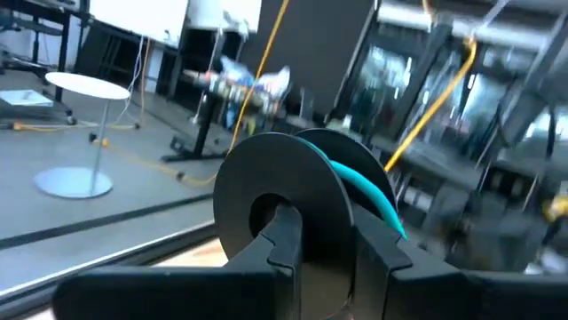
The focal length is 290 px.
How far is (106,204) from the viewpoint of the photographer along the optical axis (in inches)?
69.89

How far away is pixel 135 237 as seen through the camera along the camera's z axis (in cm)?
158.9

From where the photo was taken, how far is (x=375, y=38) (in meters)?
3.12

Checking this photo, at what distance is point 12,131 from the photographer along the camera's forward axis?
221.9 centimetres

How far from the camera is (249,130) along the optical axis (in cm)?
340.8

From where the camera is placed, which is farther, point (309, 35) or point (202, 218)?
point (309, 35)

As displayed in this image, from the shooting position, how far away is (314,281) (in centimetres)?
9.4

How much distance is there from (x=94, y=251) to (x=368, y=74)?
298.3cm

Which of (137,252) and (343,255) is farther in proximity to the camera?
(137,252)

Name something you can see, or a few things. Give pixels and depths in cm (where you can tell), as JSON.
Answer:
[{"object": "teal cord", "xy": [373, 192]}, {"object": "black reel", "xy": [265, 192], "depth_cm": 10.4}]

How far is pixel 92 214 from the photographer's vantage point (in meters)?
1.65

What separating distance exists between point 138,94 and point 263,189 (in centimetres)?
496.1

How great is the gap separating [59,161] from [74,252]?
1.03m

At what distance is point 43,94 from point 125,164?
125.9 centimetres

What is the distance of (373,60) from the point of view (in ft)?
10.49

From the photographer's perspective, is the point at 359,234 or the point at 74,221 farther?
the point at 74,221

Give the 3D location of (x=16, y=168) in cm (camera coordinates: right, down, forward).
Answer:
(-171.0, 3.5, 180.0)

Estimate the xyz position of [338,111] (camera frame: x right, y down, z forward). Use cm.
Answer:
(60.6, -60.1, 337.0)
